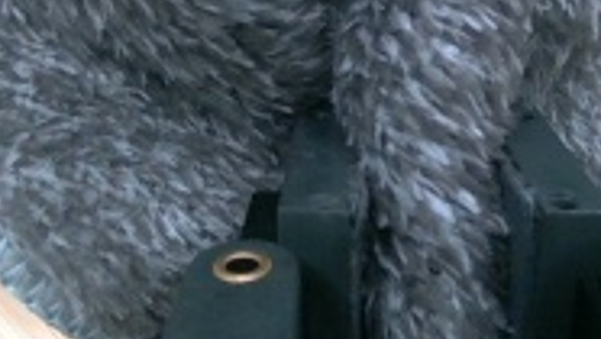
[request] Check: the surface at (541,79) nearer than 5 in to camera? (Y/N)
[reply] Y
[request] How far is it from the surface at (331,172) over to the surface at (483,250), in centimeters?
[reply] I'd say 2.0 cm.
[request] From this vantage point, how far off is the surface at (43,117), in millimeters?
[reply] Roughly 99 mm.
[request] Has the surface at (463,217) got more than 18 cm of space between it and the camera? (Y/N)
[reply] N
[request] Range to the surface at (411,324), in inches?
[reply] I'd say 3.2 in.
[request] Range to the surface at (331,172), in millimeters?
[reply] It's about 84 mm away.
